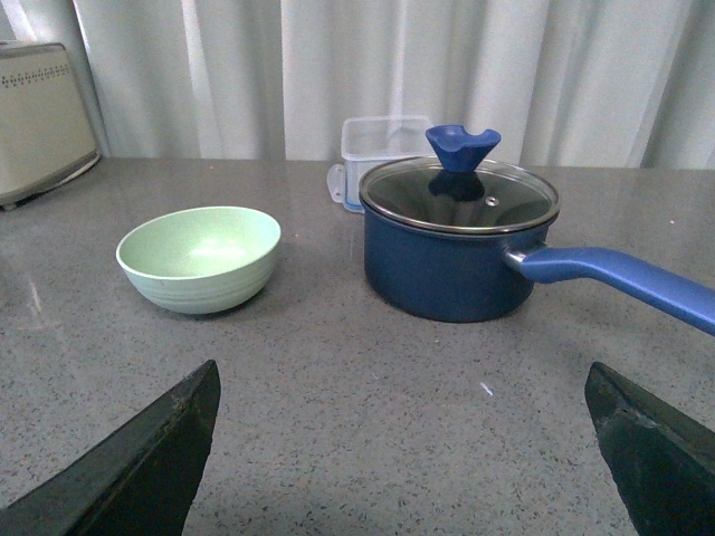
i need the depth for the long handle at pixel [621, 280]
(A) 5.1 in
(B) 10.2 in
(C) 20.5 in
B
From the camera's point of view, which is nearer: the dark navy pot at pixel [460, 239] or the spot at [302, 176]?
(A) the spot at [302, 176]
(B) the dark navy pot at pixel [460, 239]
B
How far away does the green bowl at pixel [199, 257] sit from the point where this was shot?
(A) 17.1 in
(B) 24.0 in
A
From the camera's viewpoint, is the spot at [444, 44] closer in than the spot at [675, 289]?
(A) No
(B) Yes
A
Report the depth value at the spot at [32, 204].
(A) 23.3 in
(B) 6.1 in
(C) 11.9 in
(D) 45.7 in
A
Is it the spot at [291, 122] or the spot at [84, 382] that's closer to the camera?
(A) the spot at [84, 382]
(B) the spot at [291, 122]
A
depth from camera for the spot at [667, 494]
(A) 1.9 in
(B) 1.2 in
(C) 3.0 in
C
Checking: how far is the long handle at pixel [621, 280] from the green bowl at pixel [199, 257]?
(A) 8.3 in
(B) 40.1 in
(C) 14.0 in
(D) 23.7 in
C
